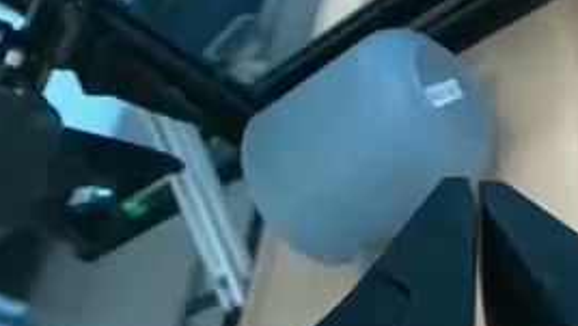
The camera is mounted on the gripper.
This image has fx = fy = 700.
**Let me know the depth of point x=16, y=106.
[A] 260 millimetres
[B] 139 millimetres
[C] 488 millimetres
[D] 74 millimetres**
A

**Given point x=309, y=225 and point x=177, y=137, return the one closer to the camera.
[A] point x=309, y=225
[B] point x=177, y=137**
A

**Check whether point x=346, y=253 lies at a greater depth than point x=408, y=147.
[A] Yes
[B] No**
A

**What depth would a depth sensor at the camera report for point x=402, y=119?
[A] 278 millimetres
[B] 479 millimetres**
A

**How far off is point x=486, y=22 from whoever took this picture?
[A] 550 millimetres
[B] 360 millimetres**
B

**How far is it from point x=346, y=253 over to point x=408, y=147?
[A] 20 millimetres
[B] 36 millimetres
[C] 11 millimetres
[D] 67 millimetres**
D

